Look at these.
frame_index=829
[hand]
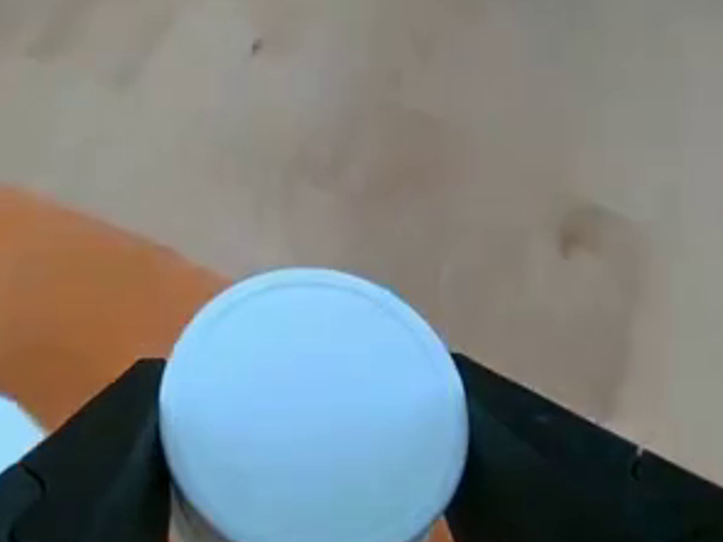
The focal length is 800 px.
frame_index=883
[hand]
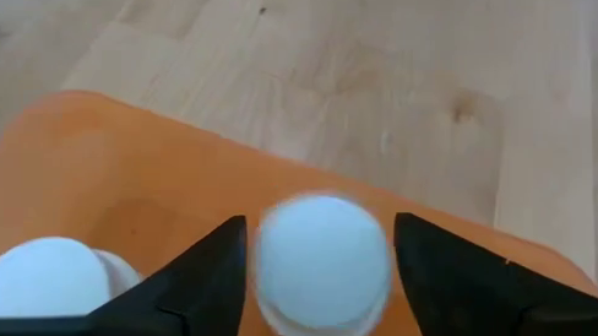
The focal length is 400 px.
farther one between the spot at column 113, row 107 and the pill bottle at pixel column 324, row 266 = the spot at column 113, row 107
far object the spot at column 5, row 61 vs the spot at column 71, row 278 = the spot at column 5, row 61
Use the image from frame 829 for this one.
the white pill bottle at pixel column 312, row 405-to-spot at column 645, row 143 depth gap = 203 millimeters
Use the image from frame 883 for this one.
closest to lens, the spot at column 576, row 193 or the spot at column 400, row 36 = the spot at column 576, row 193
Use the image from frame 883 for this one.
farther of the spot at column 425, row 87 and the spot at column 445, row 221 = the spot at column 425, row 87
